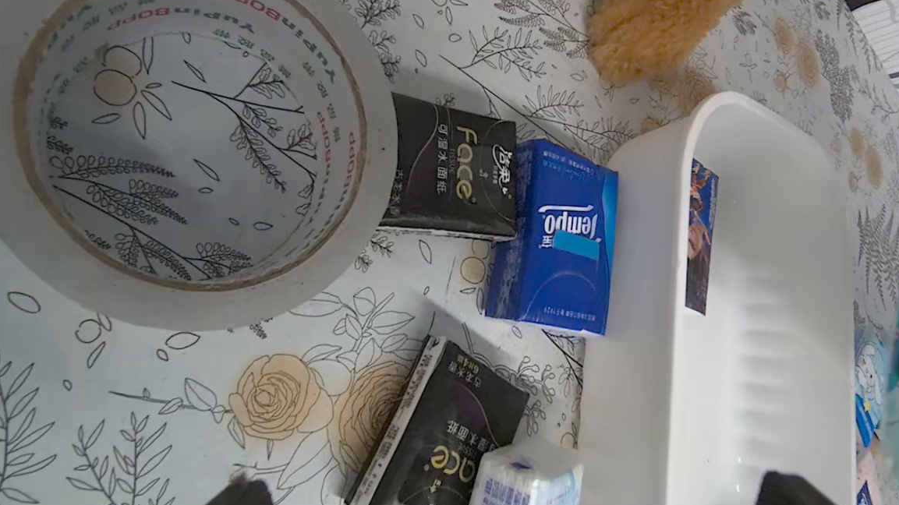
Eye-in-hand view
Query: Looking at this wrist camera image, in which direction, left or right, would the blue packet at (557, 237) have to be shifted to sit in line with the gripper?
Result: left
Query: Determine whether a 28 cm forward translation of the gripper leaves the fingertips short of the point level with the blue packet at (557, 237).
Result: no
Query: Can you tell me which way the gripper should slide sideways to line up with the black packet at (436, 445)?
Result: left
Query: With respect to the picture, does the blue packet at (557, 237) head down or up to reach the black packet at (436, 445)?
Result: down
Query: Would the gripper's fingertips be past the black packet at (436, 445) after a 3 cm push forward?
Result: no
